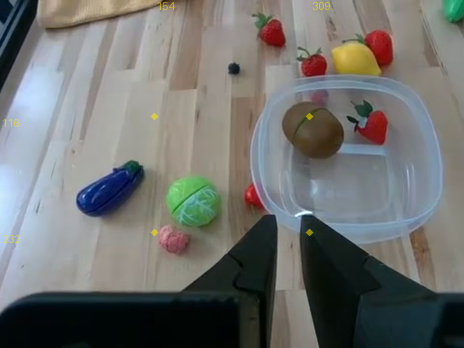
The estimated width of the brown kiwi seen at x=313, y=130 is 0.068 meters.
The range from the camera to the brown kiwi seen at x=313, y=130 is 0.314 meters.
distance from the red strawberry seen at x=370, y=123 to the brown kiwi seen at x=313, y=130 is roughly 0.065 meters
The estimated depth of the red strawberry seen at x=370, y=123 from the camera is 0.328 meters.
